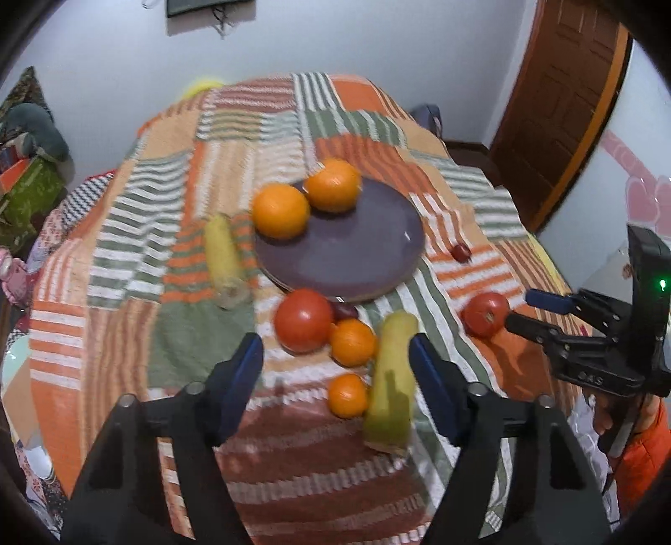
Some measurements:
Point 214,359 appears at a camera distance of nineteen centimetres.
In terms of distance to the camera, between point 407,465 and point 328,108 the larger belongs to point 328,108.
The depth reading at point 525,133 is one hundred thirty-seven centimetres.
